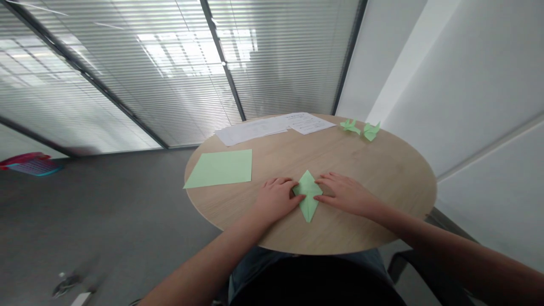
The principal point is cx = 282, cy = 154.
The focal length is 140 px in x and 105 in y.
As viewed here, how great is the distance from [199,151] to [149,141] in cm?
177.2

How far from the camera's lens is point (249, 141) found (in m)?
0.606

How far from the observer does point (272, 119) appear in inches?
31.26

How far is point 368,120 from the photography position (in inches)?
44.59

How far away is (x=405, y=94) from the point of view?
94.7 centimetres

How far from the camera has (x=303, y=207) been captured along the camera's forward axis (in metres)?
0.328

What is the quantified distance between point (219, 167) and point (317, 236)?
1.229 feet

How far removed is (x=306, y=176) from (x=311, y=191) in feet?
0.207

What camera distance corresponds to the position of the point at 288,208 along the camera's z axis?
0.303 meters

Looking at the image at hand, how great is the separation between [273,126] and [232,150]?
28.8 cm

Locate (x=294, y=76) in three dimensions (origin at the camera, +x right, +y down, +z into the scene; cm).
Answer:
(13.2, -108.8, 143.6)

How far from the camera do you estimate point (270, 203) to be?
0.959 feet

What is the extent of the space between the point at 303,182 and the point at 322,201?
0.085 metres

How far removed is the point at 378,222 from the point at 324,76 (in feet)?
5.476

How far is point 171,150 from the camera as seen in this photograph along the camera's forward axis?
6.574 ft

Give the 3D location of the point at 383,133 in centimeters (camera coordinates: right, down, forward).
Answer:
(47.1, -12.6, 62.7)

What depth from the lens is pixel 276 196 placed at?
11.91 inches

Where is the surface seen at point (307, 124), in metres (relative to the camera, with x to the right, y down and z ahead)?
(0.135, -0.202, 0.714)
